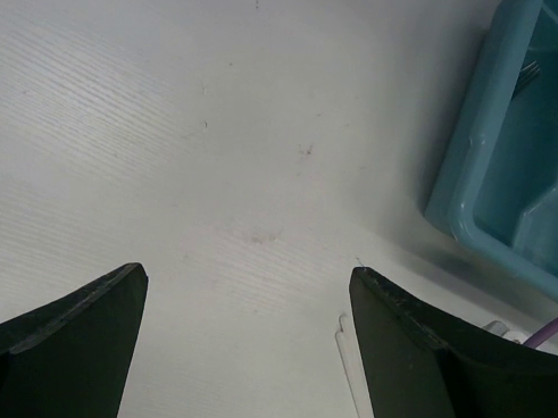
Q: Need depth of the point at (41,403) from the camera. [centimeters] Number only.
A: 8.0
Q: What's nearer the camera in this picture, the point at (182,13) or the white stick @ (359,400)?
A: point at (182,13)
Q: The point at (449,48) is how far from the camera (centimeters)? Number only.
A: 46.7
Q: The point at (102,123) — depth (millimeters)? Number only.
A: 314
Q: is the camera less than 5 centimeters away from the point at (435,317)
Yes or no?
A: no
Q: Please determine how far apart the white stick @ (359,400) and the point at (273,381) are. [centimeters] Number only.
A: 9.8
